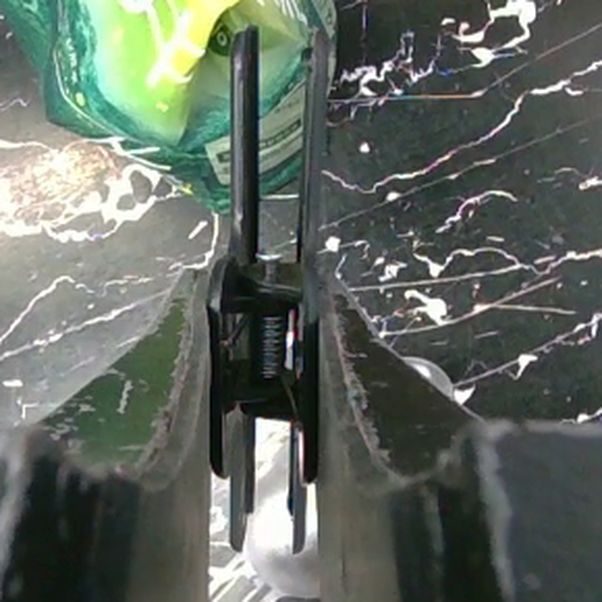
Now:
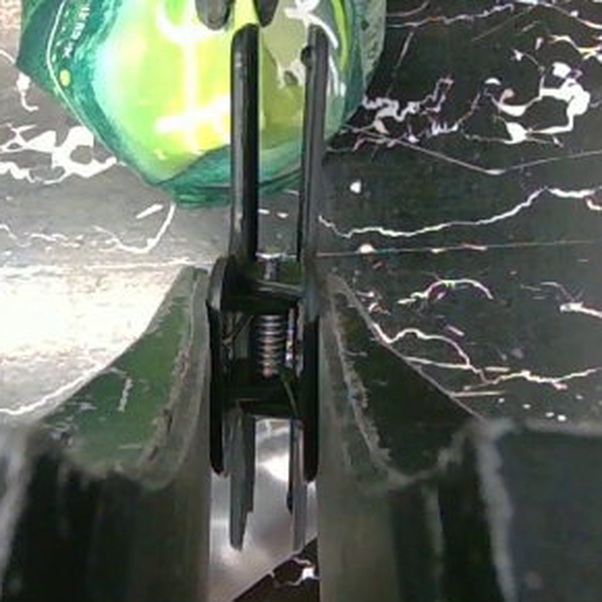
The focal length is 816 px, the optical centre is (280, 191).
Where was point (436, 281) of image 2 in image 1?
[463, 202]
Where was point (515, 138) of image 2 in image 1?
[485, 60]
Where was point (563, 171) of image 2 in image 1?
[536, 72]
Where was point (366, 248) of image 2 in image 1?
[392, 195]
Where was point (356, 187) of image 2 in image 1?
[364, 148]
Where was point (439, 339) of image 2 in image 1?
[484, 251]
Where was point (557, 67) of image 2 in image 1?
out of view
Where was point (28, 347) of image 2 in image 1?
hidden
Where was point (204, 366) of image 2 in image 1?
on the gripper
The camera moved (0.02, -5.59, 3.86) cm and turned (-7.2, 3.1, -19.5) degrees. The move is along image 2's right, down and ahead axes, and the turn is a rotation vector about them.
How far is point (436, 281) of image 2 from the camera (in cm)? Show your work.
In image 1: (463, 202)
Lens distortion: small
Corrected for the turn = (463, 202) rotated by (7.2, -3.1, 19.5) degrees = (421, 154)
Disparity in y = 154 − 281 = -127 px
Pixels from centre = 154 − 191 = -37 px
Depth = (focal length × move down − pixels from centre × move ahead) / disparity = (816 × (-5.59) − (-37) × 3.86) / (-127) = (-4561.44 − (-142.82)) / (-127) = -4418.62 / (-127) = 34.8 cm
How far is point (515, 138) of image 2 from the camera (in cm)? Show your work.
In image 1: (485, 60)
Lens distortion: small
Corrected for the turn = (485, 60) rotated by (7.2, -3.1, 19.5) degrees = (493, 27)
Disparity in y = 27 − 138 = -111 px
Pixels from centre = 27 − 191 = -164 px
Depth = (focal length × move down − pixels from centre × move ahead) / disparity = (816 × (-5.59) − (-164) × 3.86) / (-111) = (-4561.44 − (-633.04)) / (-111) = -3928.4 / (-111) = 35.4 cm
